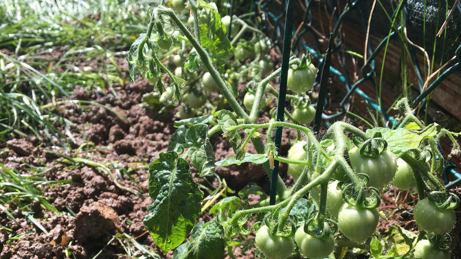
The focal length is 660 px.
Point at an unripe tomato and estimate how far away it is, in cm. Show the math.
Pixel: (375, 167)
Edges: (349, 156), (395, 174)
Span in pixels = √((395 - 349)² + (174 - 156)²) = 49 px
Physical span ≈ 3.2 cm
Depth = focal length × physical span / span in pixels = 660 × 3.2 / 49 = 43.1 cm
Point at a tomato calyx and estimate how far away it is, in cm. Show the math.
Pixel: (361, 195)
Edges: (342, 190), (380, 200)
Span in pixels = √((380 - 342)² + (200 - 190)²) = 39 px
Physical span ≈ 2.4 cm
Depth = focal length × physical span / span in pixels = 660 × 2.4 / 39 = 40.6 cm
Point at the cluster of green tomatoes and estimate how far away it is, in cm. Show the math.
Pixel: (359, 210)
Edges: (257, 230), (458, 200)
Span in pixels = √((458 - 257)² + (230 - 200)²) = 203 px
Physical span ≈ 13.5 cm
Depth = focal length × physical span / span in pixels = 660 × 13.5 / 203 = 43.9 cm
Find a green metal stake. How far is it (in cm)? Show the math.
Pixel: (323, 86)
Edges: (315, 132), (331, 33)
Span in pixels = √((331 - 315)² + (132 - 33)²) = 100 px
Physical span ≈ 8.3 cm
Depth = focal length × physical span / span in pixels = 660 × 8.3 / 100 = 54.8 cm
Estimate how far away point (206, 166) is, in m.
0.50
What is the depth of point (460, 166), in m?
0.55
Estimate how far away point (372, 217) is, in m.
0.41
